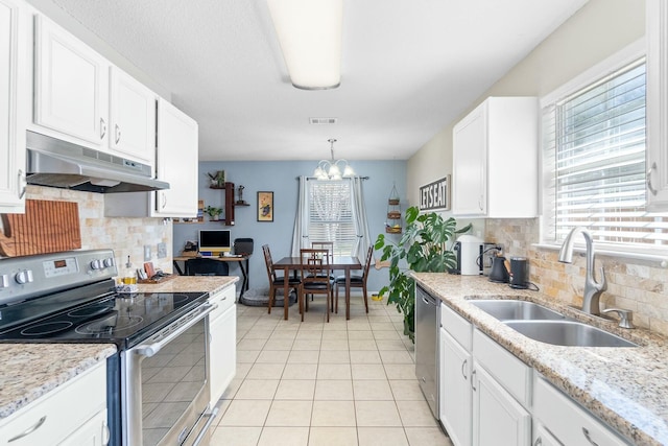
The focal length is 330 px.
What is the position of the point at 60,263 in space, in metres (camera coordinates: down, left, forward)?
(0.20, 1.34, 1.62)

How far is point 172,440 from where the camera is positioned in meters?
1.50

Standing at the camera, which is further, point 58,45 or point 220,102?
point 220,102

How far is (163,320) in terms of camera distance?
4.91 ft

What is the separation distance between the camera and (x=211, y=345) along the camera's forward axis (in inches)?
83.6

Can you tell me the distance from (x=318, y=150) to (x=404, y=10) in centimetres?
338

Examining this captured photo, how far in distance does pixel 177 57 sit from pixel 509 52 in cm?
221

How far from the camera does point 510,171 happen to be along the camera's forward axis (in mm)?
2076

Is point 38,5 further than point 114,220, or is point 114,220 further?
point 114,220

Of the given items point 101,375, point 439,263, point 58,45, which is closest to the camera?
point 101,375

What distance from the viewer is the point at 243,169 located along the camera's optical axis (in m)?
5.91

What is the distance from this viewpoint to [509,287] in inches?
84.0

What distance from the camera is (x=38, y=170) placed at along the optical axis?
1.29 meters

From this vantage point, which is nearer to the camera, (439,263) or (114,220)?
(114,220)

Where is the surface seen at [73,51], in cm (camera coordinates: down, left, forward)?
(-76, 116, 148)

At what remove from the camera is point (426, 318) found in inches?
92.0

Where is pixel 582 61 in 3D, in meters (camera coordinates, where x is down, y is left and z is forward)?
(-0.84, -1.30, 1.72)

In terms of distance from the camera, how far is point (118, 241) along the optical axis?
2238 millimetres

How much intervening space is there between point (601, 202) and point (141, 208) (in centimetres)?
262

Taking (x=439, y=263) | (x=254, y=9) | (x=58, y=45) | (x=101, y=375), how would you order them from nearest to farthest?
(x=101, y=375)
(x=58, y=45)
(x=254, y=9)
(x=439, y=263)

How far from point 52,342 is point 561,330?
6.94ft

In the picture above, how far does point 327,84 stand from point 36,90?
1.68m

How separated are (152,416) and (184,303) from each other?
555 mm
